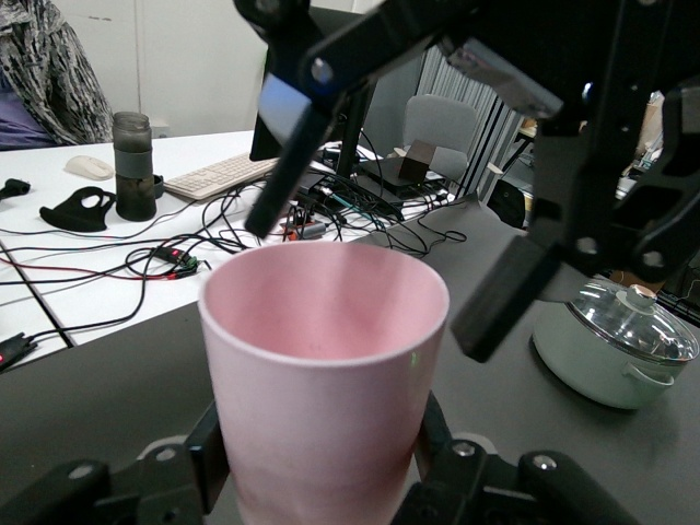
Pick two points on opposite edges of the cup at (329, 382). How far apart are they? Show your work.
Actual size ≈ 6.1 cm
Endpoints: (212, 382), (430, 382)
Size in the image = 430 - 212 = 218 px
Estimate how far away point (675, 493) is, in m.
0.640
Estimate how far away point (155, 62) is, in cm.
209.2
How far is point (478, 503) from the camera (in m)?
0.099
